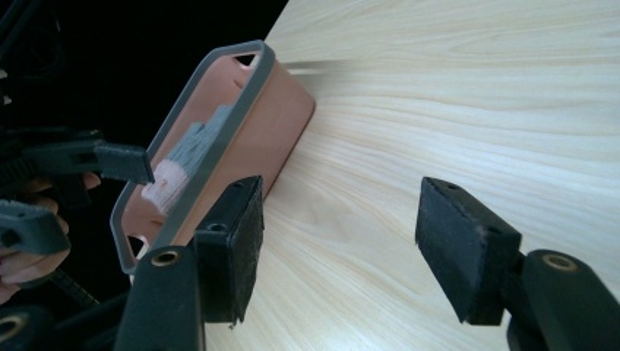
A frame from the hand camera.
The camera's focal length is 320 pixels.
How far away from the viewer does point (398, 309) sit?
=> 20.5 cm
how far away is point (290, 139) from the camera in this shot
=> 35.4 cm
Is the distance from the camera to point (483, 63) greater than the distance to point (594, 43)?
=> yes
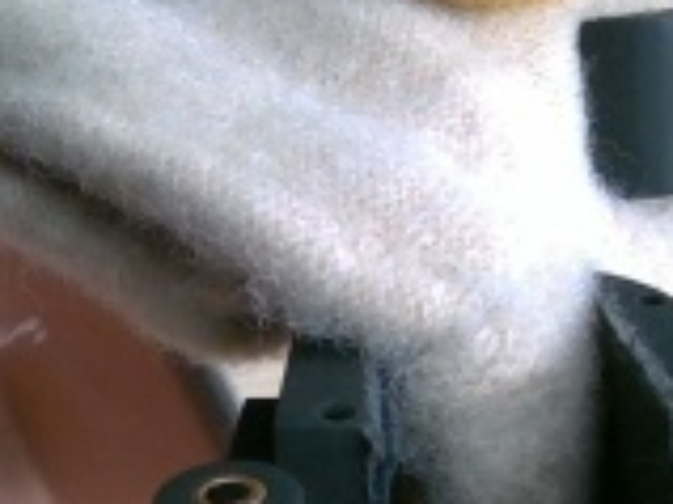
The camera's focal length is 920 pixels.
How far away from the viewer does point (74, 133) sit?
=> 9.7 cm
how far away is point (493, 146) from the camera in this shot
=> 11.6 cm
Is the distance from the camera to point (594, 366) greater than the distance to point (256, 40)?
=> no
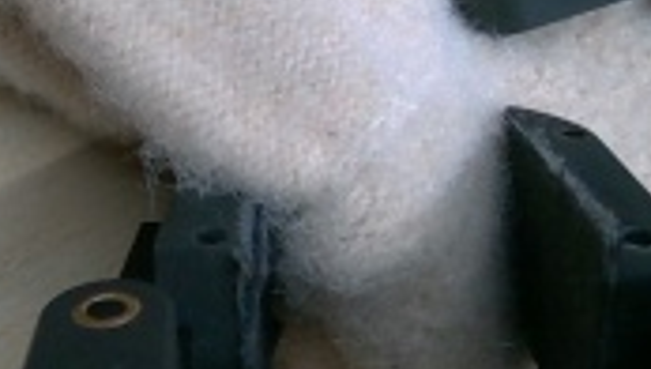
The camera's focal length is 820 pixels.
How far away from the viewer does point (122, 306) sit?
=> 6.9 cm
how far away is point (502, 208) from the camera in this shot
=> 9.7 cm
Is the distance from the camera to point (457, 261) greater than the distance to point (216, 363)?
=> yes
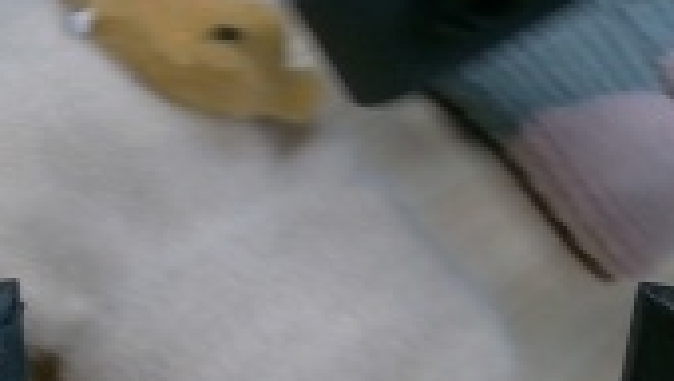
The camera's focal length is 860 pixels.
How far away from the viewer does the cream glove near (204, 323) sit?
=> 14.1 cm
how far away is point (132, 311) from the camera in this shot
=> 13.8 cm
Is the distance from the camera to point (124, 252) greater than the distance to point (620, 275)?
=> no
